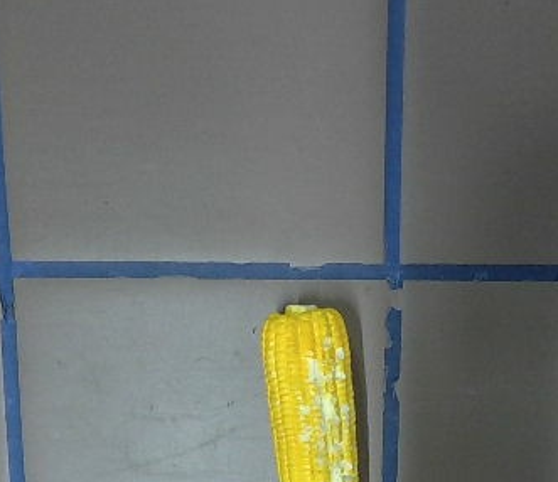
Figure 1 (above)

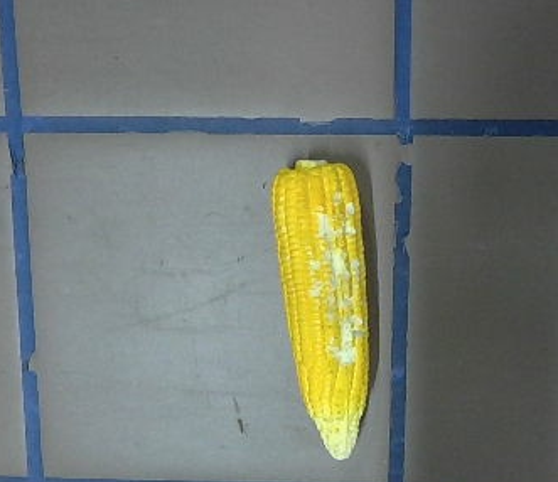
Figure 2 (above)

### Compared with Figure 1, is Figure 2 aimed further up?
no

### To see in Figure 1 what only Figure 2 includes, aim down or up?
down

